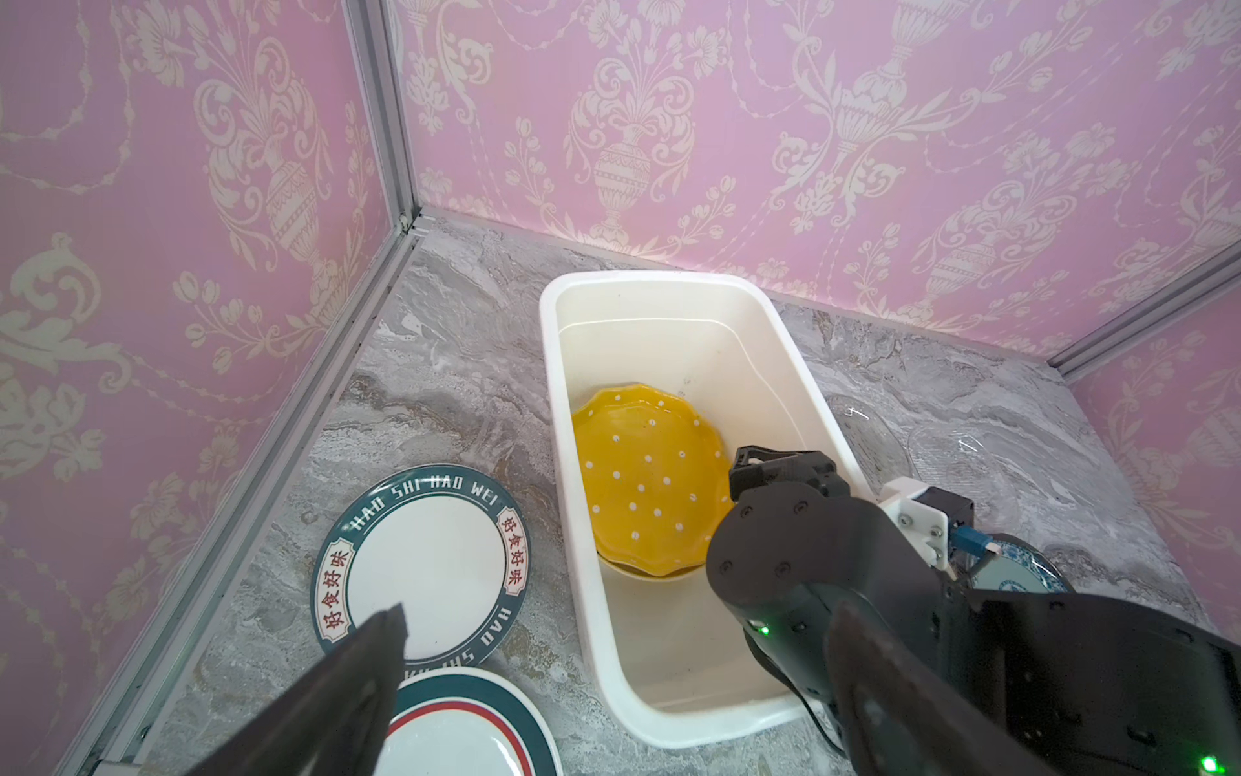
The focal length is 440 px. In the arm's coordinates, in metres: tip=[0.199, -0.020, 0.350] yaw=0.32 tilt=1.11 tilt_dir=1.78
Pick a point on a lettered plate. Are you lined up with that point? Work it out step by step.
Lettered plate: at (428, 545)
Spot straight below the gripper: (523, 697)
Gap right in the picture ≈ -0.099 m
Gap up in the picture ≈ 0.113 m
Picture right, in the arm's axes = (cos(yaw), sin(yaw)) = (cos(0.32), sin(0.32)) = (0.949, 0.315)
Picture up, in the arm's axes = (-sin(yaw), cos(yaw)) = (-0.315, 0.949)
Move = gap right × picture right + gap up × picture up = -0.099 × (0.949, 0.315) + 0.113 × (-0.315, 0.949) = (-0.130, 0.076) m
Target = tip + move = (0.199, -0.020) + (-0.130, 0.076) = (0.069, 0.056) m
Length of the move = √((-0.130)² + 0.076²) = 0.151 m
Lined up (within 0.02 m)? 0.151 ≥ 0.02, so no
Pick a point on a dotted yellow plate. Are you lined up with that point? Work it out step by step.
Dotted yellow plate: at (652, 459)
Spot straight below the gripper: (523, 697)
Gap right in the picture ≈ 0.118 m
Gap up in the picture ≈ 0.202 m
Picture right, in the arm's axes = (cos(yaw), sin(yaw)) = (cos(0.32), sin(0.32)) = (0.949, 0.315)
Picture up, in the arm's axes = (-sin(yaw), cos(yaw)) = (-0.315, 0.949)
Move = gap right × picture right + gap up × picture up = 0.118 × (0.949, 0.315) + 0.202 × (-0.315, 0.949) = (0.048, 0.229) m
Target = tip + move = (0.199, -0.020) + (0.048, 0.229) = (0.247, 0.209) m
Length of the move = √(0.048² + 0.229²) = 0.234 m
Lined up (within 0.02 m)? 0.234 ≥ 0.02, so no
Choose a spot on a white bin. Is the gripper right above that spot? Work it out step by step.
White bin: at (687, 332)
Spot straight below the gripper: (523, 697)
Gap right in the picture ≈ 0.137 m
Gap up in the picture ≈ 0.301 m
Picture right, in the arm's axes = (cos(yaw), sin(yaw)) = (cos(0.32), sin(0.32)) = (0.949, 0.315)
Picture up, in the arm's axes = (-sin(yaw), cos(yaw)) = (-0.315, 0.949)
Move = gap right × picture right + gap up × picture up = 0.137 × (0.949, 0.315) + 0.301 × (-0.315, 0.949) = (0.035, 0.329) m
Target = tip + move = (0.199, -0.020) + (0.035, 0.329) = (0.234, 0.309) m
Length of the move = √(0.035² + 0.329²) = 0.331 m
Lined up (within 0.02 m)? 0.331 ≥ 0.02, so no
